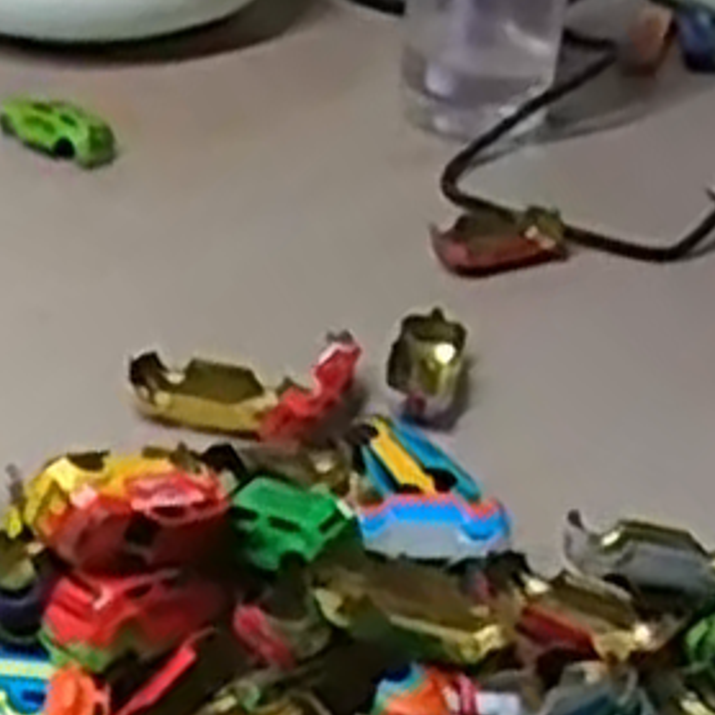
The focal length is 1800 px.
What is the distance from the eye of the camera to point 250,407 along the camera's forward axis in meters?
0.69

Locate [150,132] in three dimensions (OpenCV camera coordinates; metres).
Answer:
(-0.103, -0.112, 0.897)

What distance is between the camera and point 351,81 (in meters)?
0.95

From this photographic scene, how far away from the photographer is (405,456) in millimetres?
643

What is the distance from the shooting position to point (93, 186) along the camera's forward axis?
84.3 cm

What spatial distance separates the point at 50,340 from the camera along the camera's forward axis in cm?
72.8

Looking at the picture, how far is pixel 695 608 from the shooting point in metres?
0.58

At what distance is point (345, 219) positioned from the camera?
821mm

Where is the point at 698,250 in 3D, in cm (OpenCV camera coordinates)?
(15.7, -4.9, 83.9)

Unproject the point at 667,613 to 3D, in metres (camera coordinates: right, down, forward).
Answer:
(0.100, 0.083, 0.585)

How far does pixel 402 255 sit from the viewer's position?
0.80m

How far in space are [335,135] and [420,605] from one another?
0.38 meters

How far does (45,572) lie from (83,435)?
0.428 ft

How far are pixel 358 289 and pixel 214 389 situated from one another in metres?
0.10

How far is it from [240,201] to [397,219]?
0.07 metres

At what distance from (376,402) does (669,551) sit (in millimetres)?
153

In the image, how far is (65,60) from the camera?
964 millimetres
